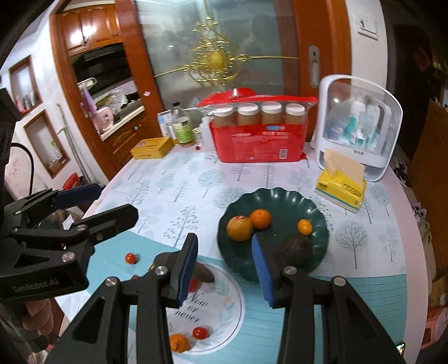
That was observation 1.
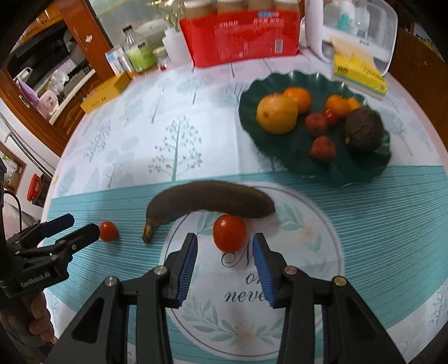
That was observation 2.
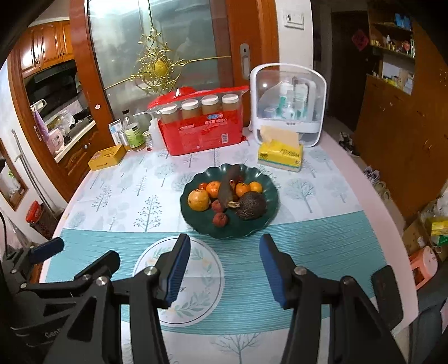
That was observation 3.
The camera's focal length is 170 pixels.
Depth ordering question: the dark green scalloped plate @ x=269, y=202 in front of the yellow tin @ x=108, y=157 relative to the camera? yes
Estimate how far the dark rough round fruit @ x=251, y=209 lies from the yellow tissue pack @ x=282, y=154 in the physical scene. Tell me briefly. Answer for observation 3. Roughly 22.0 cm.
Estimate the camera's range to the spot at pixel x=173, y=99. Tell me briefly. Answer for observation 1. About 69.6 cm.
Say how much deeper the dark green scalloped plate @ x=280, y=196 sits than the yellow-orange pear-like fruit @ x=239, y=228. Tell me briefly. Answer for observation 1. Around 8.3 cm deeper.
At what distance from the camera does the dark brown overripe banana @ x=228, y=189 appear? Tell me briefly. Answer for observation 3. Depth: 38.3 cm.
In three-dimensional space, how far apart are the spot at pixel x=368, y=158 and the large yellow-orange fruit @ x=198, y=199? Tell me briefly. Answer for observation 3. I'd say 216.9 cm.
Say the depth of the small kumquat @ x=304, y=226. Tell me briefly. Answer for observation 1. The small kumquat @ x=304, y=226 sits about 32.1 cm away.
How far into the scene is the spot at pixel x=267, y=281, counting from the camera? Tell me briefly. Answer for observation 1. Close to 7.4 cm.
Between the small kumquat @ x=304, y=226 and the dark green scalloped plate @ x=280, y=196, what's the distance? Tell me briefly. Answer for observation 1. Estimated: 10.8 cm.
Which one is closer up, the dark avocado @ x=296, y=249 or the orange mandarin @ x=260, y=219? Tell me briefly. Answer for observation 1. The dark avocado is nearer.
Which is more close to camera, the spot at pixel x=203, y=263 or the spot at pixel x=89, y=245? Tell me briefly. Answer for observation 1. It looks like the spot at pixel x=89, y=245 is nearer.
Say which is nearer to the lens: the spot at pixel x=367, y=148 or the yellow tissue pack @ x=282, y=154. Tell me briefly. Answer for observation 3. The yellow tissue pack @ x=282, y=154 is closest.
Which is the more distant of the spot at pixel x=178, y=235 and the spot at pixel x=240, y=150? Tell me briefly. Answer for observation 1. Farther: the spot at pixel x=240, y=150
